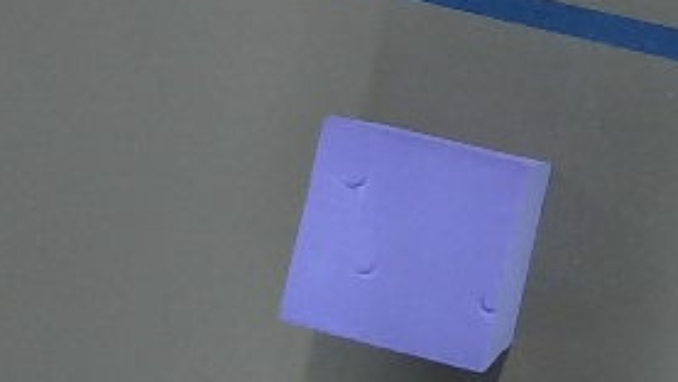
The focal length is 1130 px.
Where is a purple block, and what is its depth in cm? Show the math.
Location: (419, 221)
Endpoints: (390, 350), (439, 137)
Span in pixels = √((439 − 390)² + (350 − 137)²) = 219 px
Physical span ≈ 6.1 cm
Depth = focal length × physical span ÷ span in pixels = 1130 × 6.1 ÷ 219 = 31.5 cm
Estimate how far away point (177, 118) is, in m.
0.388
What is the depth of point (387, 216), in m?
0.315
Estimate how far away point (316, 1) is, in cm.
38.0
